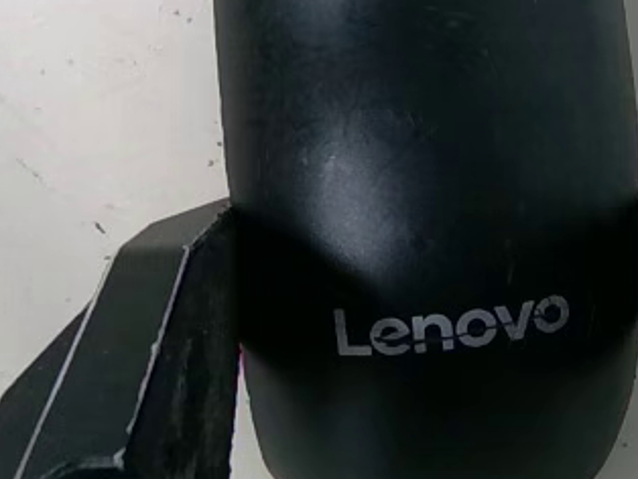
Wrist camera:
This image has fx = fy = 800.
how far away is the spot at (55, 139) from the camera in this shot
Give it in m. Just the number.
0.123
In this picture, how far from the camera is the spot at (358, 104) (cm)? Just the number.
8.8
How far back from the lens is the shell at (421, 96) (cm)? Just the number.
8.6
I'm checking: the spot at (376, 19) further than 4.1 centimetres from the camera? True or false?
True.
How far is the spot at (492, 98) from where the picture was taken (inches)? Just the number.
3.4
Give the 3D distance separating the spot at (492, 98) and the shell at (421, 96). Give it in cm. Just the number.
0.8
